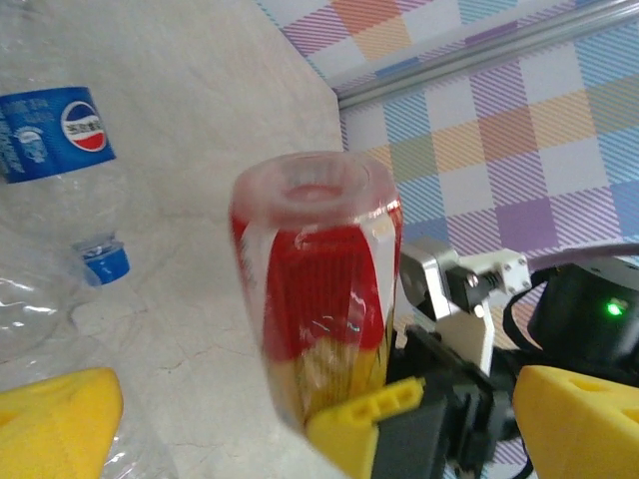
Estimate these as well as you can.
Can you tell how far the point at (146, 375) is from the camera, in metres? 0.286 metres
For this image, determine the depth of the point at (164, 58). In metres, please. 0.360 metres
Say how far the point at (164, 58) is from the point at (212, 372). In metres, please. 0.291 metres
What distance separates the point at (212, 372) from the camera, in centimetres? 34.8 centimetres
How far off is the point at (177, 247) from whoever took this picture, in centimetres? 33.5 centimetres
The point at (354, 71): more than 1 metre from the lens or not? no
